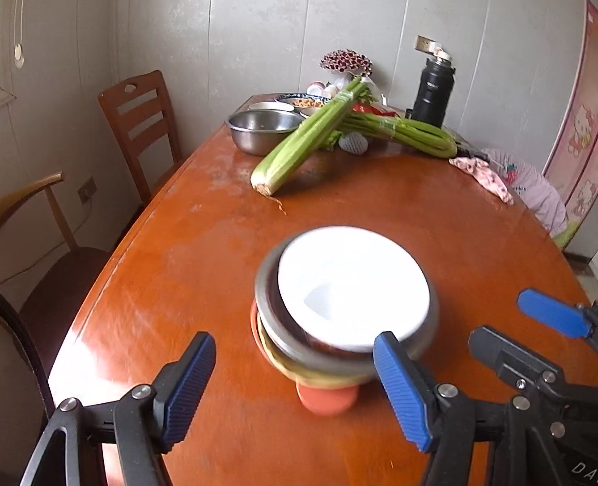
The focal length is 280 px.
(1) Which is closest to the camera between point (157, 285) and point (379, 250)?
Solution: point (379, 250)
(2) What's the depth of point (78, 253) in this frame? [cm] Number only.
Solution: 67.0
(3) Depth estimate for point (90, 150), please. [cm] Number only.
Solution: 87.5
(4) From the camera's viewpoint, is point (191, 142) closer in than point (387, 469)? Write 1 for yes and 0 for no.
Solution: 0
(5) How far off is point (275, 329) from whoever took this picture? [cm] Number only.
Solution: 17.2
